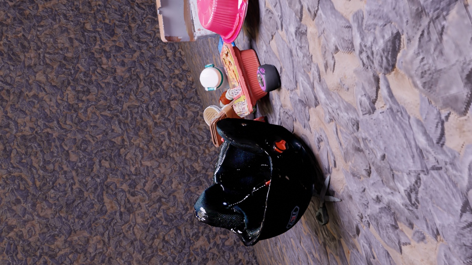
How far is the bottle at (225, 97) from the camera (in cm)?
125.3
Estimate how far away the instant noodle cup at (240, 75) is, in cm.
86.2
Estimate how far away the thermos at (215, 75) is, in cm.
100.2
